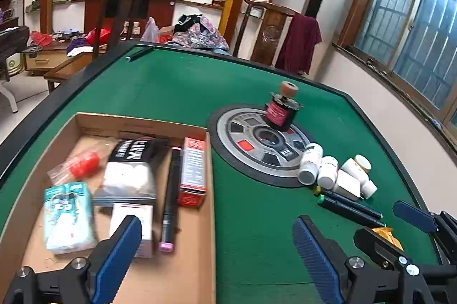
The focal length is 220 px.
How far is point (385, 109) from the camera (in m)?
1.17
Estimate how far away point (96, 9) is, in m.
1.72
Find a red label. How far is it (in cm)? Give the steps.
Location: (276, 113)
Edge pixels: (267, 108), (285, 120)
Size in pixels = sqrt((285 - 267)^2 + (120 - 108)^2) = 22 px
Real size: about 4.2 cm
Distance = focal length * real size / size in pixels = 220 * 4.2 / 22 = 42.0 cm
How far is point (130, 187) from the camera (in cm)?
19.7
